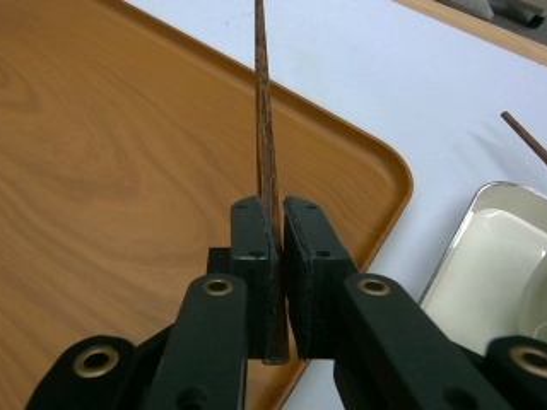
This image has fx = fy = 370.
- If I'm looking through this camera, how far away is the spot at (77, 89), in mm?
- Somewhere near 246 millimetres.
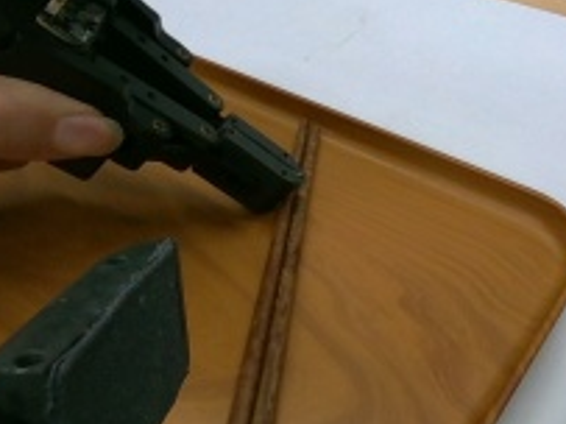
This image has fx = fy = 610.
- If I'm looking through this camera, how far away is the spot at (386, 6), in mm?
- Somewhere near 437 millimetres.
